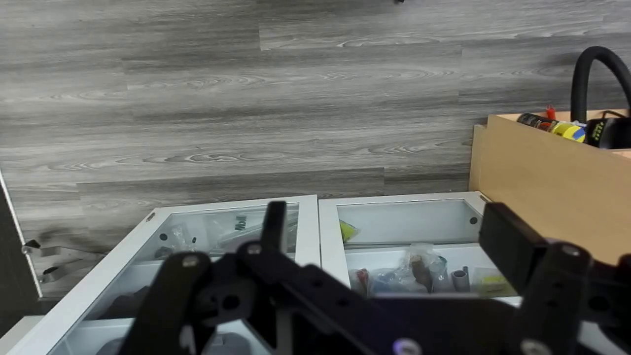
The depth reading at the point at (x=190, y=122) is 4.6 ft.
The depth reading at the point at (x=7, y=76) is 4.3 ft.
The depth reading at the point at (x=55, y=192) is 4.8 ft.
